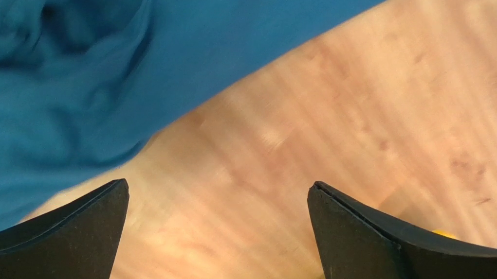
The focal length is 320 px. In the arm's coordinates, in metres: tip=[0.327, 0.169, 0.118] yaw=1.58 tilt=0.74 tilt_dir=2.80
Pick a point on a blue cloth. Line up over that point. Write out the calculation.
Blue cloth: pixel (63, 63)
Where the gripper would land: (179, 149)
Offset right in the image ≈ -0.075 m
Offset up in the image ≈ 0.063 m
Image right, in the arm's axes = (cos(yaw), sin(yaw)) = (cos(1.58), sin(1.58)) = (-0.009, 1.000)
Image up, in the arm's axes = (-sin(yaw), cos(yaw)) = (-1.000, -0.009)
Move = offset right × image right + offset up × image up = -0.075 × (-0.009, 1.000) + 0.063 × (-1.000, -0.009) = (-0.062, -0.076) m
Goal = tip + move = (0.327, 0.169) + (-0.062, -0.076) = (0.265, 0.093) m
Distance to move = √((-0.062)² + (-0.076)²) = 0.098 m
Lined up already (within 0.02 m)? 0.098 ≥ 0.02, so no
